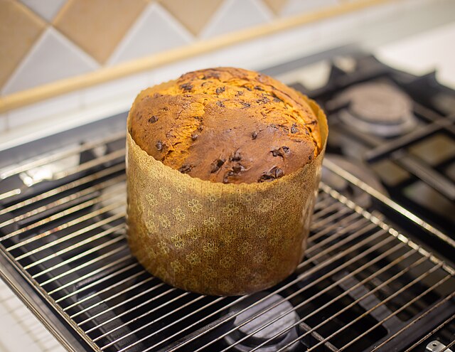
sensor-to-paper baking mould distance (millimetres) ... 751
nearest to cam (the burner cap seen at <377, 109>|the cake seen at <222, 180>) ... cake
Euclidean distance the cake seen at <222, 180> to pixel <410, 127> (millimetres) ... 407
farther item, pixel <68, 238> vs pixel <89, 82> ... pixel <89, 82>
